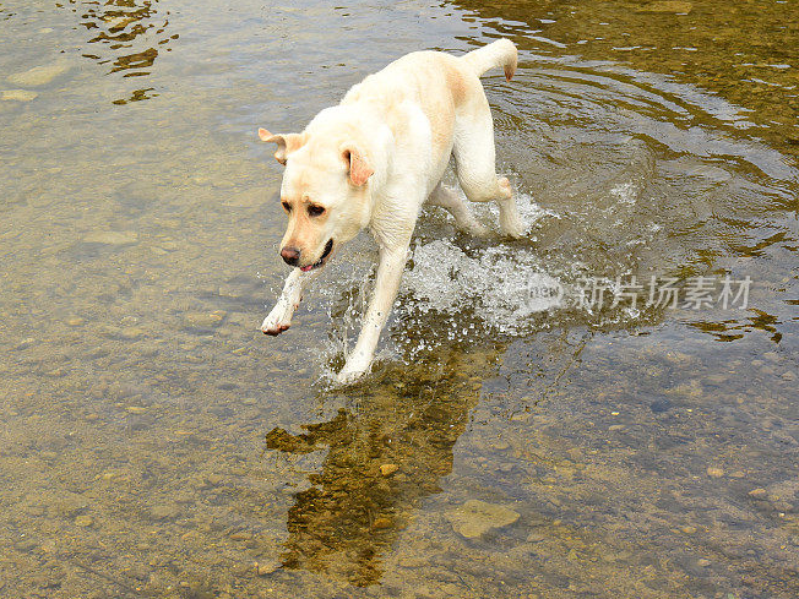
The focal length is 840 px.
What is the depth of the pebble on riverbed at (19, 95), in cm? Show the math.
Endpoints: (1, 95), (37, 95)
Actual size ≈ 36.7 cm
Apparent size = 37 − 1 = 36 px
Distance from the camera = focal length × actual size / apparent size = 840 × 36.7 / 36 = 856.3 cm
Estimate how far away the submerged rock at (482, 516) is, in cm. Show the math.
Endpoints: (455, 531), (510, 508)
Actual size ≈ 27.1 cm
Apparent size = √((510 − 455)² + (531 − 508)²) = 60 px
Distance from the camera = focal length × actual size / apparent size = 840 × 27.1 / 60 = 379.4 cm
